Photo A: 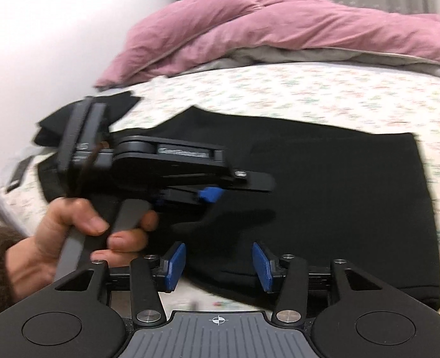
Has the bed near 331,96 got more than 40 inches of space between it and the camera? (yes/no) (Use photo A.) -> No
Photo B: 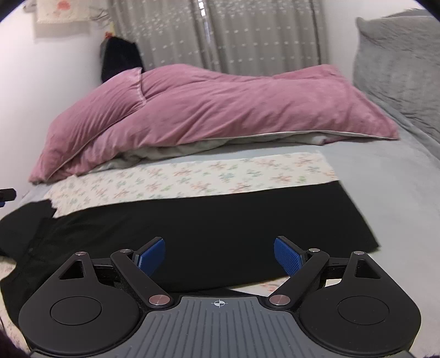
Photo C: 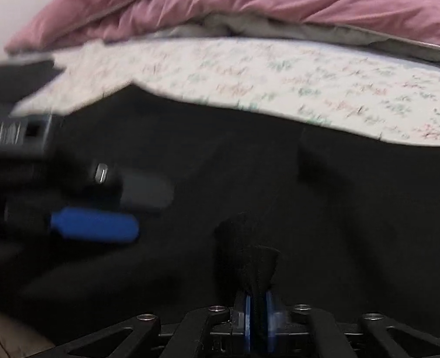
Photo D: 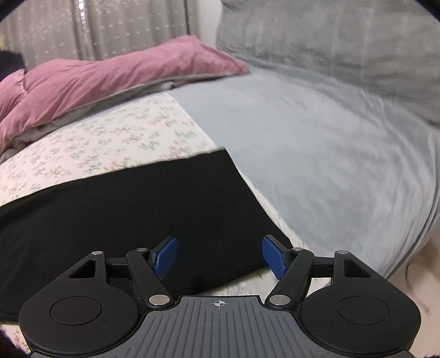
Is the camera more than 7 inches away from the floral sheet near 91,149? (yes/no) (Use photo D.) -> Yes
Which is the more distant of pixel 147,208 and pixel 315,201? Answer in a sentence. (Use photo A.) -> Between pixel 147,208 and pixel 315,201, the one lying at greater depth is pixel 315,201.
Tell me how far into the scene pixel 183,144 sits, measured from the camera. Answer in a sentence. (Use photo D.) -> The distance between the lens and pixel 183,144 is 14.7 inches.
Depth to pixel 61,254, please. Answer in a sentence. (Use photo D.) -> The distance from the camera to pixel 61,254 comes out to 7.6 inches.
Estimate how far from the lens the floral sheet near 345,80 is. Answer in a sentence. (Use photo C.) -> The floral sheet near 345,80 lies at roughly 17.8 inches from the camera.
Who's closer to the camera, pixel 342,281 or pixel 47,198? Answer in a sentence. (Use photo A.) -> Between pixel 342,281 and pixel 47,198, the one more in the foreground is pixel 342,281.
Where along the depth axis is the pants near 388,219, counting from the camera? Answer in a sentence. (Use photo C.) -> The range from the camera to the pants near 388,219 is 7.7 inches.
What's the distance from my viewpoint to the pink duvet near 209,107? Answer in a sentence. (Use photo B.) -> The camera sees the pink duvet near 209,107 at a depth of 25.8 inches.
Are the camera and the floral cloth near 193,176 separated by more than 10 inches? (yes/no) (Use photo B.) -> Yes
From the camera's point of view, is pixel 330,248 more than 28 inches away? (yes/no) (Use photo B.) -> No
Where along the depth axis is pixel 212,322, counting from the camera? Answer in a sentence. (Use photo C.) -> In camera coordinates, pixel 212,322 has a depth of 3.4 inches.
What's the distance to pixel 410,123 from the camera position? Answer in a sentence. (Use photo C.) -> Pixel 410,123 sits 13.0 inches from the camera.
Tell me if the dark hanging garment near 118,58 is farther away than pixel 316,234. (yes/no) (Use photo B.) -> Yes
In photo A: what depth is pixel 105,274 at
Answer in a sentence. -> The estimated depth of pixel 105,274 from the camera is 3.0 inches.
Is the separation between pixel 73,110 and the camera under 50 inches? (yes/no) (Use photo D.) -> Yes
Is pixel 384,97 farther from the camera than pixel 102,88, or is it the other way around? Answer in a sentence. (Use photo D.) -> For pixel 384,97 versus pixel 102,88, the deeper object is pixel 102,88.
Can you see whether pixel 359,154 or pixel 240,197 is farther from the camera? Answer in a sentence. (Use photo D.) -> Of pixel 359,154 and pixel 240,197, the camera is farther from pixel 359,154.
